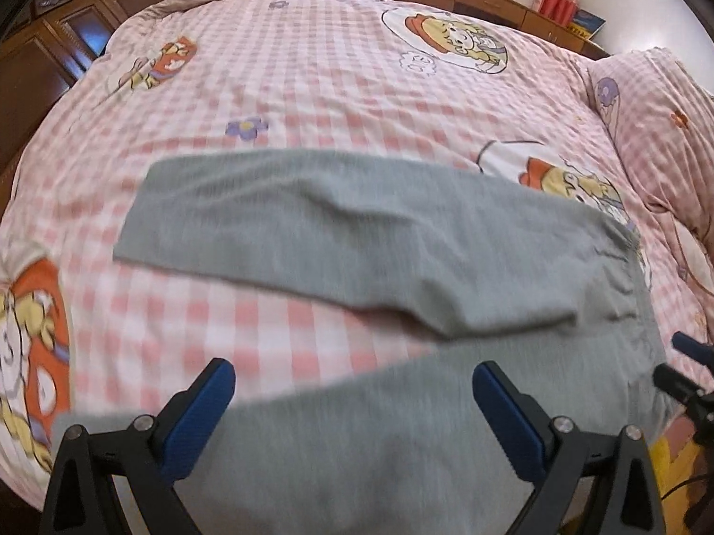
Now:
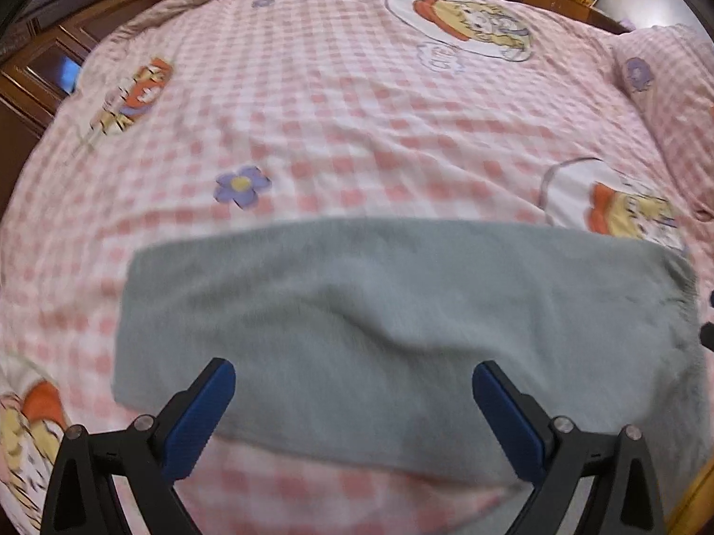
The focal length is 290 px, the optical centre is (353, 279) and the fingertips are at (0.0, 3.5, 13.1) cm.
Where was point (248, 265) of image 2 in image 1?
[243, 170]
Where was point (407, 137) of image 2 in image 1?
[374, 109]
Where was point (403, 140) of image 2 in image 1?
[370, 111]
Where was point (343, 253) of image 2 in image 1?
[314, 168]
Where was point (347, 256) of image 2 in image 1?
[317, 169]
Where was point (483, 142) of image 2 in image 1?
[435, 118]
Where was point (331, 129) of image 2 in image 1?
[318, 100]
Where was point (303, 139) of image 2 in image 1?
[296, 104]
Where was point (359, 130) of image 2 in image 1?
[338, 102]
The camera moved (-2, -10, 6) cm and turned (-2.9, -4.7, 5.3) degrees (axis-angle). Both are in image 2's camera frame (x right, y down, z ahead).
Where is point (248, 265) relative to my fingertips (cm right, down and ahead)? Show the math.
Match in image 1: (243, 170)
Lens distortion: too large to triangulate
Estimated depth ≈ 20.0 cm
Right of the camera ≈ -7.6 cm
Down from the camera ≈ -1.0 cm
Offset = (right, down, depth) - fingertips = (-7.6, -1.0, 20.0) - (0.0, 3.5, 13.1) = (-7.6, -4.5, 6.9) cm
Would closing now pinch that exact spot? no
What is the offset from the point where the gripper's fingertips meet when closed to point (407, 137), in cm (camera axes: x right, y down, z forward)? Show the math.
Match in image 1: (374, 109)
Lens distortion: too large to triangulate
Estimated depth ≈ 25.5 cm
Right of the camera ≈ 5.3 cm
Down from the camera ≈ -13.9 cm
Offset = (right, down, depth) - fingertips = (5.3, -13.9, 25.5) - (0.0, 3.5, 13.1) = (5.3, -17.4, 12.4) cm
Would closing now pinch that exact spot? no
